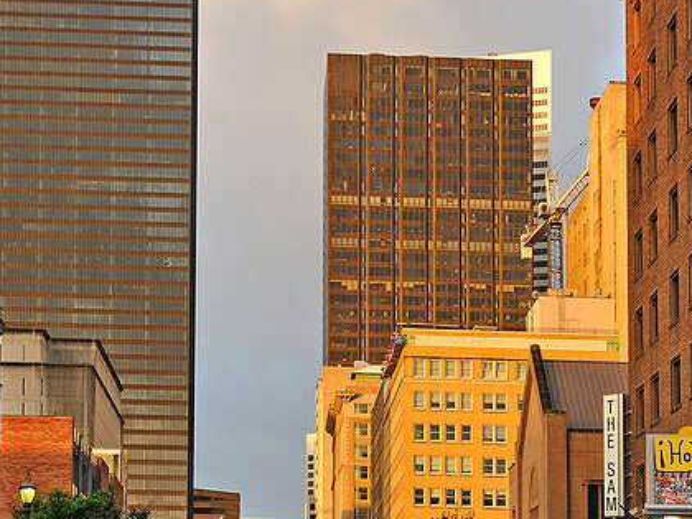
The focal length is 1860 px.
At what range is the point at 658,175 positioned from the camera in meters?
71.2

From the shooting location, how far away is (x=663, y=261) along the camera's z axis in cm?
7012

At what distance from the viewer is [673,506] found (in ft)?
152

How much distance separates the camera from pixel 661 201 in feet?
231

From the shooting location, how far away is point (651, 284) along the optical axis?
72431 mm
